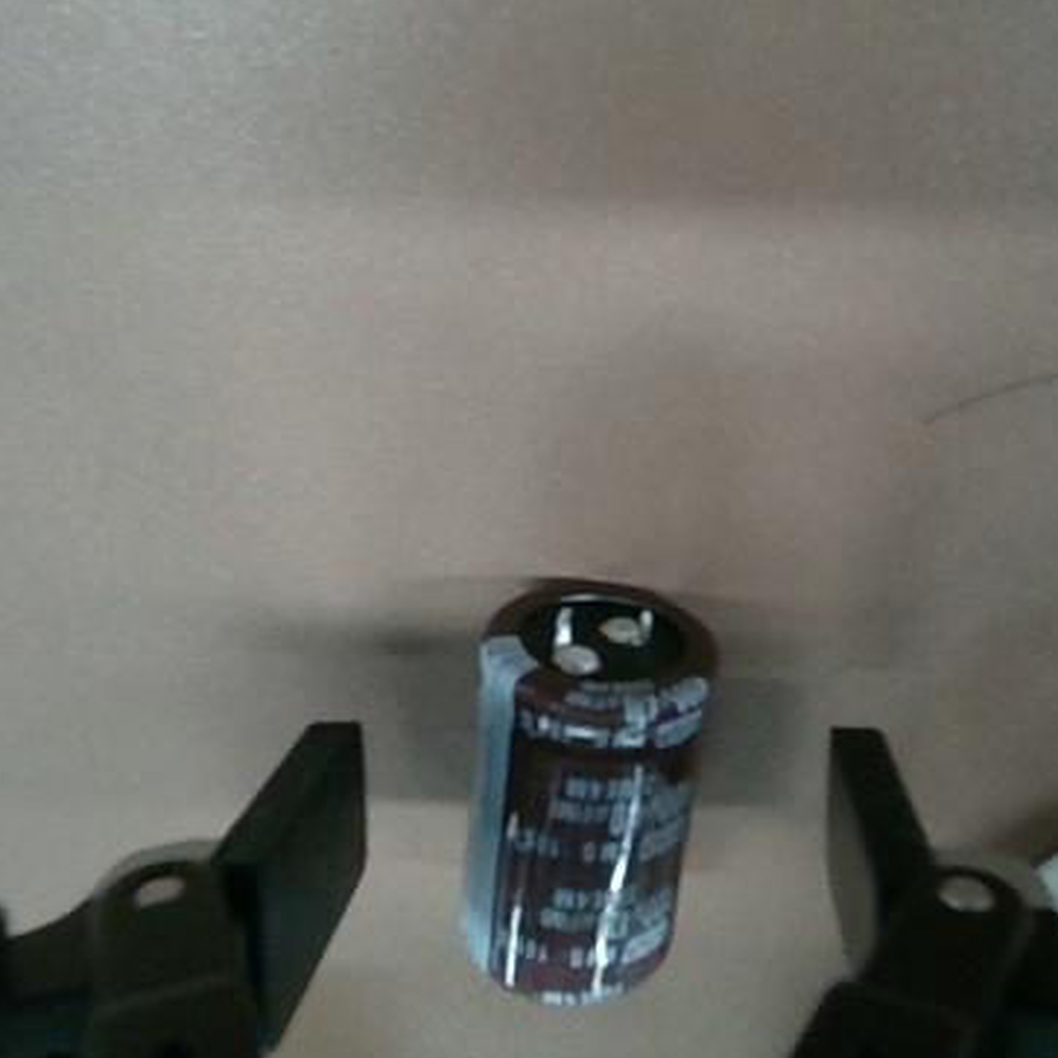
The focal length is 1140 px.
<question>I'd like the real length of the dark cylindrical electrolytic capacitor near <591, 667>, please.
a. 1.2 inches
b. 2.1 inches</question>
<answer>b. 2.1 inches</answer>
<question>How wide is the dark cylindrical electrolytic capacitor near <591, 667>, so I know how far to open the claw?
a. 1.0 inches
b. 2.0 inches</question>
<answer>a. 1.0 inches</answer>
